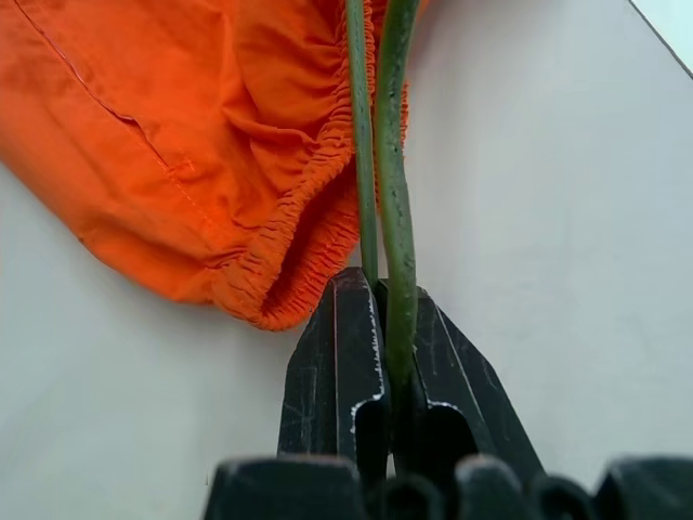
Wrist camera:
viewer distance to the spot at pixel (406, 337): 6.5 cm.
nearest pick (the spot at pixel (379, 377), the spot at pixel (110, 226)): The spot at pixel (379, 377).
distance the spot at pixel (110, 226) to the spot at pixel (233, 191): 4.0 cm.
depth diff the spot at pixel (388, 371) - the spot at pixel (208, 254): -5.6 cm.
